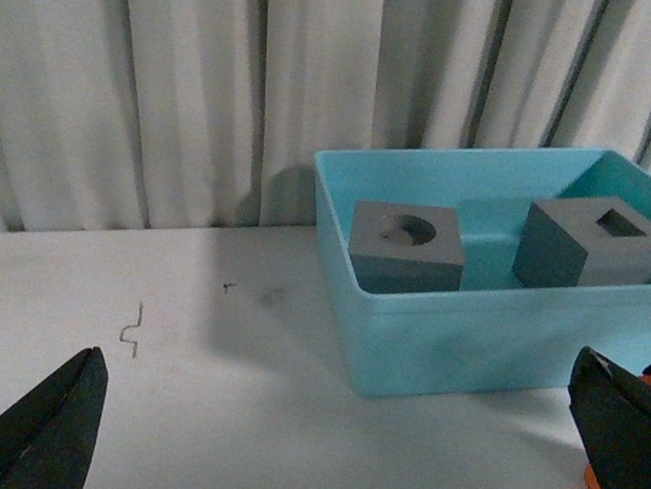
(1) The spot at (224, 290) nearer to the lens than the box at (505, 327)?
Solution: No.
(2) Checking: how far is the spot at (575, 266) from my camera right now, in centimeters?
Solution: 49 centimeters.
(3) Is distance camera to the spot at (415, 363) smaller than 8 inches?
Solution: No.
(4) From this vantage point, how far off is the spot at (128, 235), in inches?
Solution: 24 inches.
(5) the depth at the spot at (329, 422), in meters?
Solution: 0.41 meters.
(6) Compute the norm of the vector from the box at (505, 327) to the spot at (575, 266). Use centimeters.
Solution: 13 centimeters.
